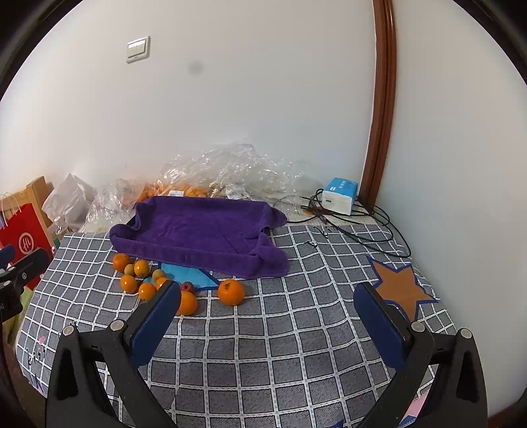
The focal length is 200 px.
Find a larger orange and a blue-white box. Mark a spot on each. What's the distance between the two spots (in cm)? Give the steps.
Larger orange: at (231, 291), depth ≈ 28.8 cm
Blue-white box: at (339, 195), depth ≈ 53.2 cm
Offset in the image plane ≈ 30.9 cm
Depth offset = 53.2 − 28.8 = 24.4 cm
Total distance = √(offset in the image plane² + depth offset²) = √(30.9² + 24.4²) = 39.4 cm
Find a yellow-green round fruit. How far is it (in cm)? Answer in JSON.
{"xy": [158, 274], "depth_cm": 31.1}
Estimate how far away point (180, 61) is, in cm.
42.8
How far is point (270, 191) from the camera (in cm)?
58.7
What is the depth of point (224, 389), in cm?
18.4
